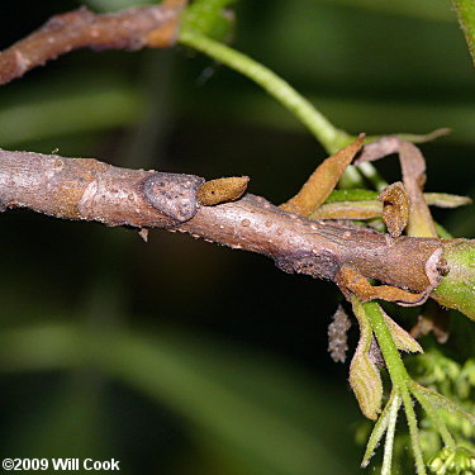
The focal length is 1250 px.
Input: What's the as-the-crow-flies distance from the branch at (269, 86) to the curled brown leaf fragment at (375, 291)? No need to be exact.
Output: 38 millimeters
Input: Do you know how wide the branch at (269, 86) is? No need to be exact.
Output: 2 millimeters
